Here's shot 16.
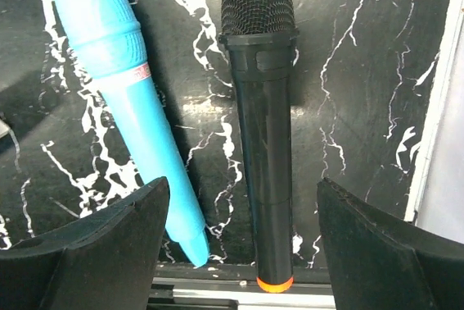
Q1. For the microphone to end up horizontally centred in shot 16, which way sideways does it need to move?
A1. Right.

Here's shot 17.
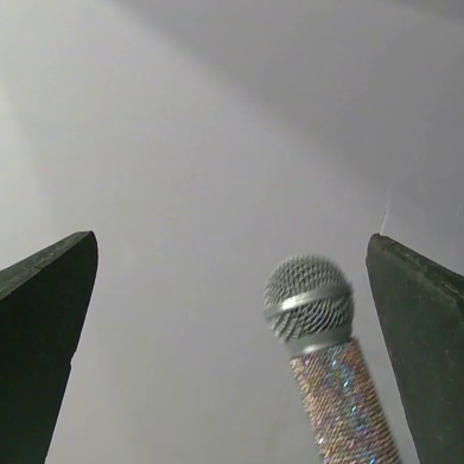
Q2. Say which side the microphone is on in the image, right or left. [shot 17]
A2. Right.

